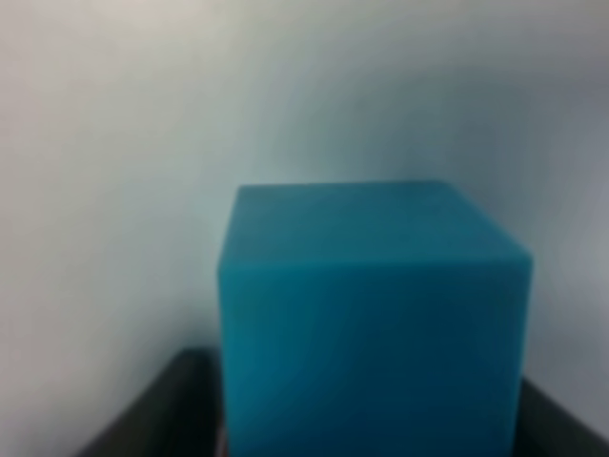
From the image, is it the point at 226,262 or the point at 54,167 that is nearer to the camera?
the point at 226,262

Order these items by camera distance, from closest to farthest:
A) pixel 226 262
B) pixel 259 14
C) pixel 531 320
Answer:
pixel 226 262 → pixel 259 14 → pixel 531 320

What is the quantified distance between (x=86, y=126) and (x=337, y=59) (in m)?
0.043

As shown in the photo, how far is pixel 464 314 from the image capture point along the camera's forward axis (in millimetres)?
70

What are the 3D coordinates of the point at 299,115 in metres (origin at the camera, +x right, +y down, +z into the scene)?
(-0.001, -0.019, 0.100)

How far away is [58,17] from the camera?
0.091 metres

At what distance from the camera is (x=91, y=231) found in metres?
0.103

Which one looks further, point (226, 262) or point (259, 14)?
point (259, 14)

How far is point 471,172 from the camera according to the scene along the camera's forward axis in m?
0.106

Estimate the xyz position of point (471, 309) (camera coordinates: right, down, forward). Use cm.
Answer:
(2.0, 1.0, 7.0)

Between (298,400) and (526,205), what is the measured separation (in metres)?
0.061

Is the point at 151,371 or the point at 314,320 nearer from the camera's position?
the point at 314,320

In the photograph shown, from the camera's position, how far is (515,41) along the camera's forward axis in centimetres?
9.9

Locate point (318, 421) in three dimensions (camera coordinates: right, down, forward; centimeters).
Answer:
(0.2, 2.5, 7.5)

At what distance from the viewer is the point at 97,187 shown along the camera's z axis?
0.100 meters

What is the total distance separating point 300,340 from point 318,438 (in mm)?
15

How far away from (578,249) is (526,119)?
0.029m

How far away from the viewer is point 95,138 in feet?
0.321

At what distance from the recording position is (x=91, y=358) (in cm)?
11.1

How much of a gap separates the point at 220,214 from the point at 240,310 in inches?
1.53

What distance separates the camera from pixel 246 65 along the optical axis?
96mm

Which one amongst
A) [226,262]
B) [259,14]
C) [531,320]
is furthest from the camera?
[531,320]
